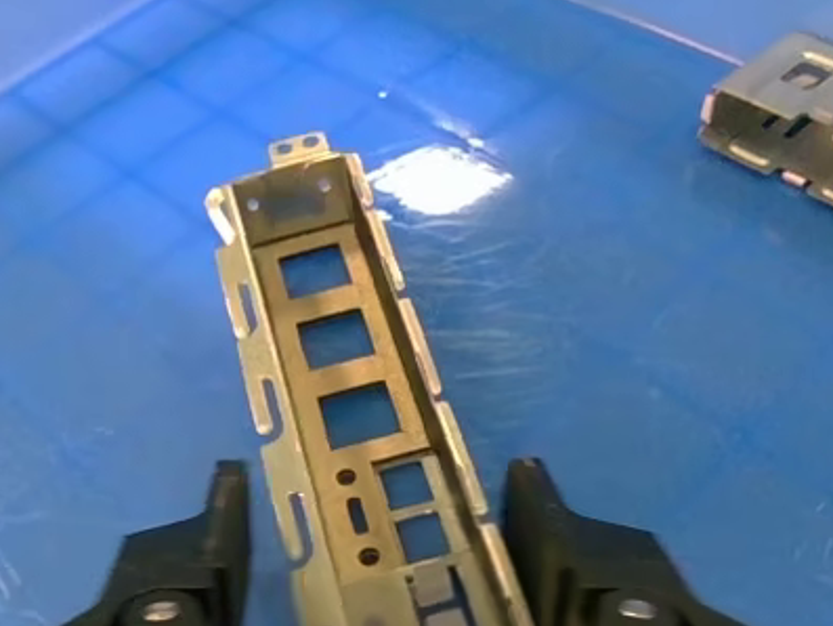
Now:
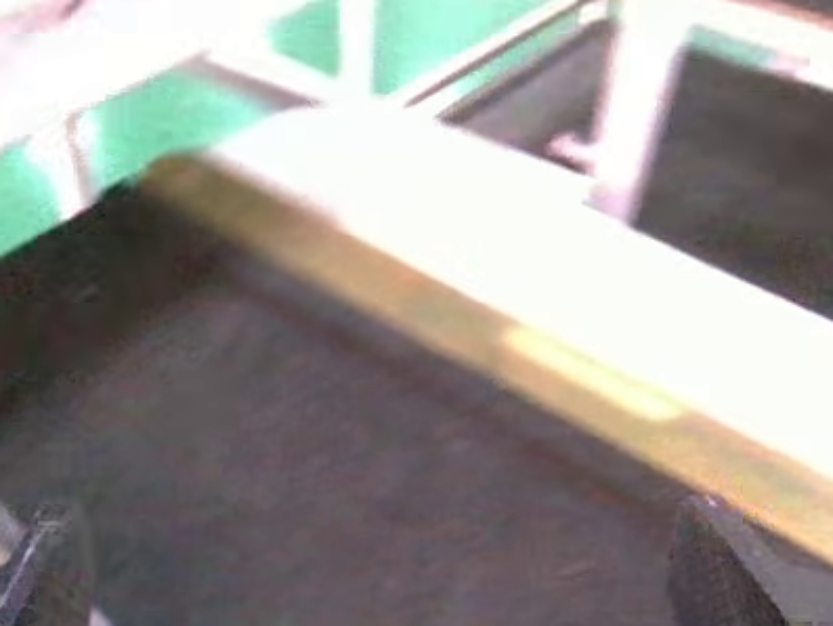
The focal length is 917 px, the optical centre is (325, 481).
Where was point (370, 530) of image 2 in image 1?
out of view
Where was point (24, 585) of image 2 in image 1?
on the gripper
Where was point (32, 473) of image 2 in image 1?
out of view
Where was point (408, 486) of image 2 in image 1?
out of view
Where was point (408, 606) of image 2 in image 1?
out of view
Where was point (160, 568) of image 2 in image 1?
out of view
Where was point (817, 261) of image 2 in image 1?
out of view
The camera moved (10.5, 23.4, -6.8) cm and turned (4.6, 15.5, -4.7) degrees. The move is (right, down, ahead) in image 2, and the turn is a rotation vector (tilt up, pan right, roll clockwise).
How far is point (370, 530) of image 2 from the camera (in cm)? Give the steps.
Same point in image 1: out of view, so can't triangulate
Estimated depth ≈ 34.6 cm
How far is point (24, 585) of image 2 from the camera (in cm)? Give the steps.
Same point in image 1: it moves with the camera, so can't triangulate
Estimated depth ≈ 13.0 cm
